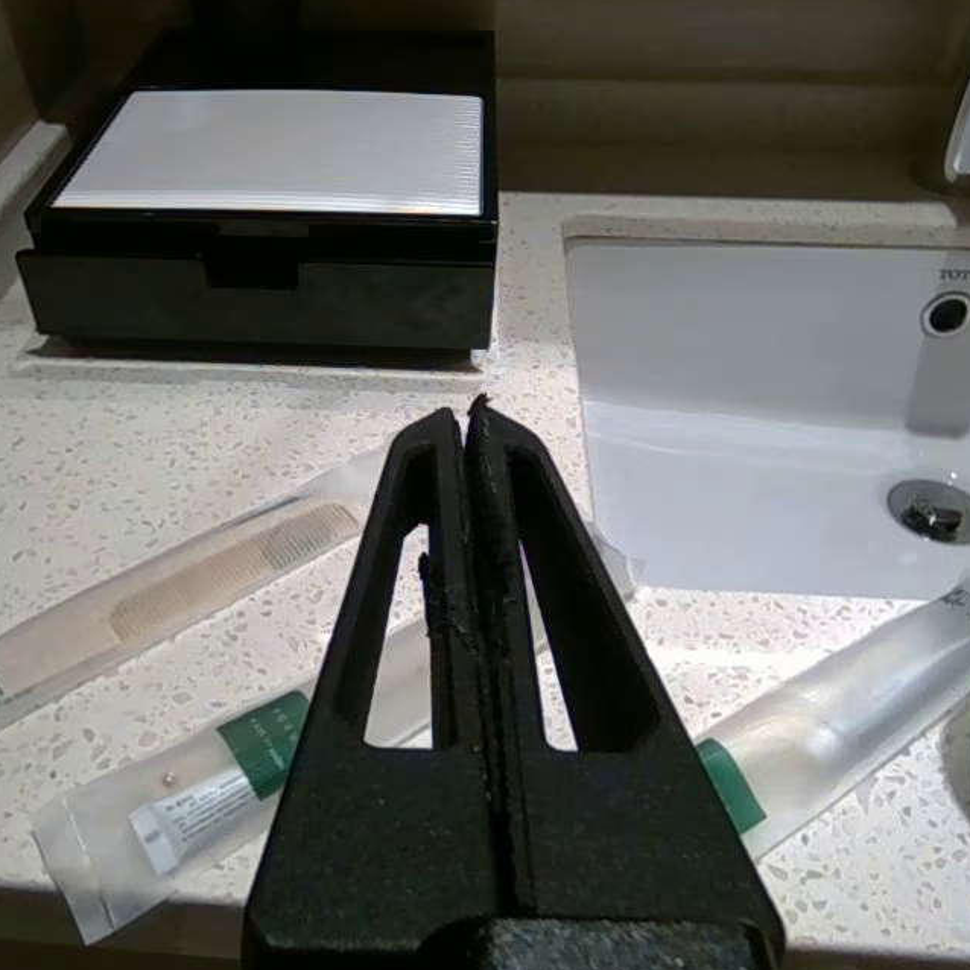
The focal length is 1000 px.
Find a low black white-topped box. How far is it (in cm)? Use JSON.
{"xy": [263, 219], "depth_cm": 43.7}
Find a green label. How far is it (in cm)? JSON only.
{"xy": [263, 733], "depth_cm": 29.9}
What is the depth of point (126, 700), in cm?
32.9
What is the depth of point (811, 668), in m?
0.320
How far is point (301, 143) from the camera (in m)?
0.500
